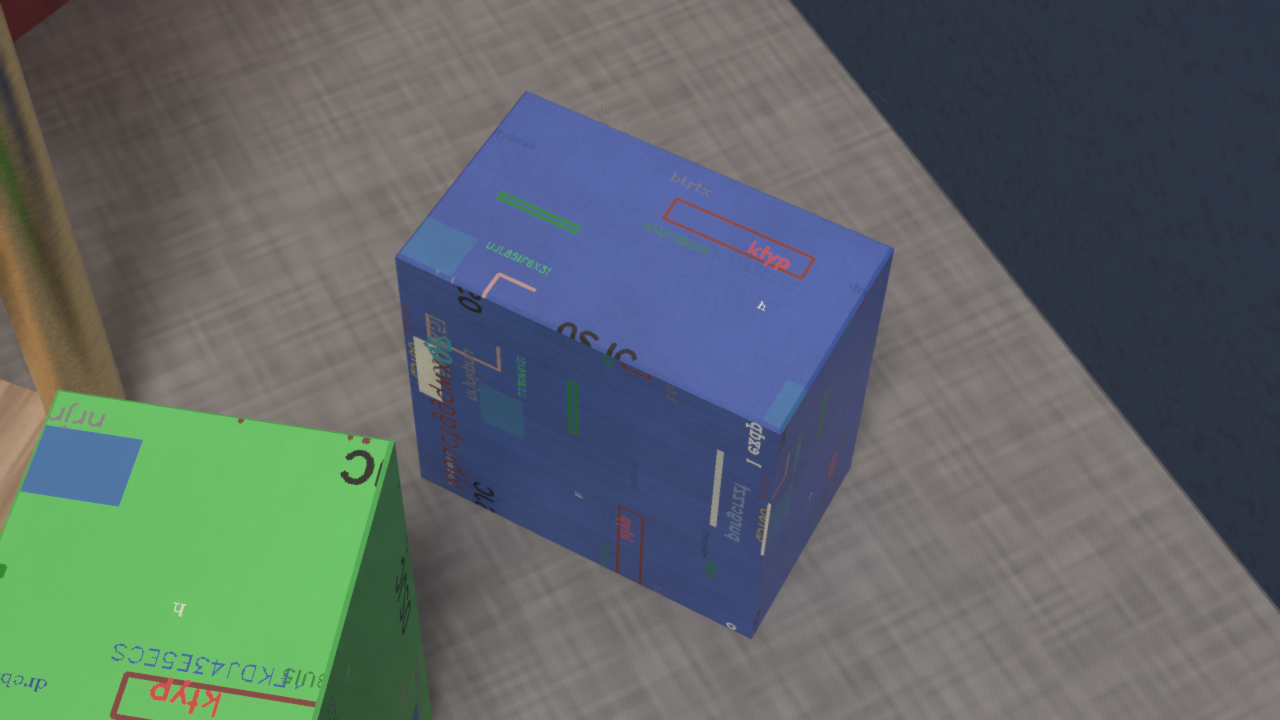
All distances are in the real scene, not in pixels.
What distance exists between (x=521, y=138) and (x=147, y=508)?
0.441ft

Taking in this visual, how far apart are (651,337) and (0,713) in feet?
0.498

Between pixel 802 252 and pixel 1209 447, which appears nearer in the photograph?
pixel 802 252

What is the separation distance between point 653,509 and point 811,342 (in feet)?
0.202

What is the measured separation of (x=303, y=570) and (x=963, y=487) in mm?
209

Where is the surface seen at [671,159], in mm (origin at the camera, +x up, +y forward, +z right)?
(44, 455, 7)

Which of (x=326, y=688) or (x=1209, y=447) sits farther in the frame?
(x=1209, y=447)

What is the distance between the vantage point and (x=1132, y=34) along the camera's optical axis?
2.139ft

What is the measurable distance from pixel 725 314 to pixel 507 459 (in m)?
0.077

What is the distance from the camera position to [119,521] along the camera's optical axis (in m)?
0.362

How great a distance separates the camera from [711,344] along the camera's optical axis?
1.399 ft

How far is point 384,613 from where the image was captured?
38.9cm

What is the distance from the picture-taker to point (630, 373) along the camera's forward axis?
0.426 metres

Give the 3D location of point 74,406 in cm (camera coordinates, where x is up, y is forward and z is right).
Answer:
(-0.8, 37.6, -10.3)

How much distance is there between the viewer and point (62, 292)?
461 mm

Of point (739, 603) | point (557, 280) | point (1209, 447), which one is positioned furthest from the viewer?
point (1209, 447)

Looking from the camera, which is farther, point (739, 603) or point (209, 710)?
point (739, 603)

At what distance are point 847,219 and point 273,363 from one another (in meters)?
0.159

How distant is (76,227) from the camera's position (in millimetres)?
554

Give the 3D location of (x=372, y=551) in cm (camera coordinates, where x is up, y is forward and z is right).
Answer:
(-3.4, 36.8, -4.8)

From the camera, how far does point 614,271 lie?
1.433ft

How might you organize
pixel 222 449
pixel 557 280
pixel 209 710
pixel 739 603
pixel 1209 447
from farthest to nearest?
pixel 1209 447, pixel 739 603, pixel 557 280, pixel 222 449, pixel 209 710

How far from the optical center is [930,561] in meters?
0.501
